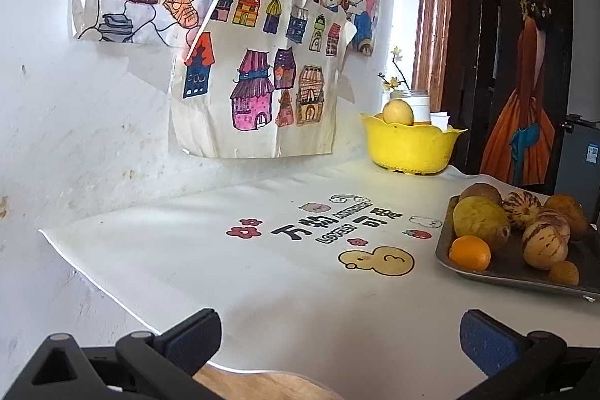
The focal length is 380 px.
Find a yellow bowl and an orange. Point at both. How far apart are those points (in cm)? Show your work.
Yellow bowl: pixel (422, 148), depth ≈ 67.2 cm
Orange: pixel (469, 253), depth ≈ 29.2 cm
Offset across the image ≈ 16.8 cm
Depth offset = 67.2 - 29.2 = 38.0 cm
Total distance = √(offset across the image² + depth offset²) = √(16.8² + 38.0²) = 41.5 cm
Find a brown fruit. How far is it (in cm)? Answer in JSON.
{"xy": [543, 246], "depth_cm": 30.2}
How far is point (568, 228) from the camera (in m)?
0.346
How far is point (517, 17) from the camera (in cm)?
101.8
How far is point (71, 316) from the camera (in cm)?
30.5
